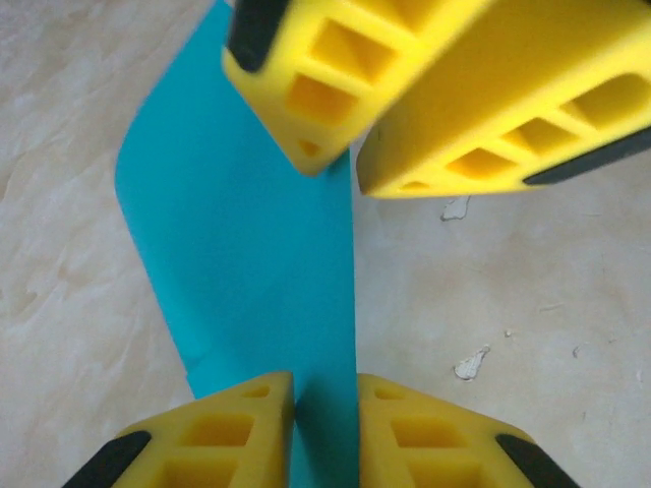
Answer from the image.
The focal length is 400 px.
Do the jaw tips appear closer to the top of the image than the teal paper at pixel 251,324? no
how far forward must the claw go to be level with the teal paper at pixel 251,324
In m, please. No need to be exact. 0.03
